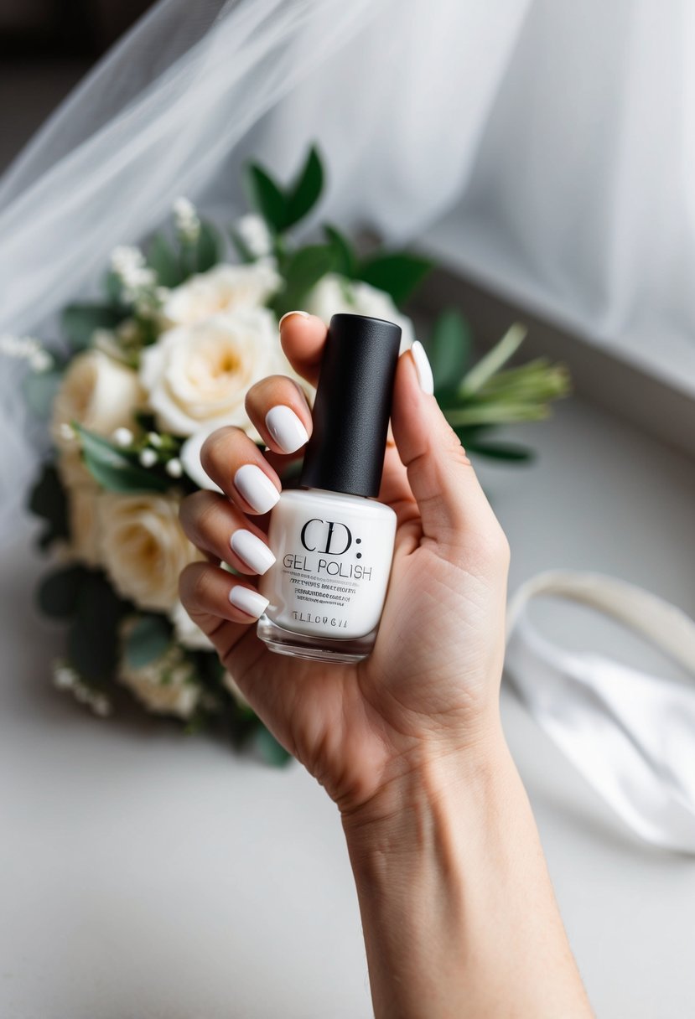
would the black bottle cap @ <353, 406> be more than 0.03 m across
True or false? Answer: false
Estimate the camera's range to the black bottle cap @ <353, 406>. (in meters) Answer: about 0.324 m
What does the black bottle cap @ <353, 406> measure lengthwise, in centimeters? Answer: about 4.1 cm
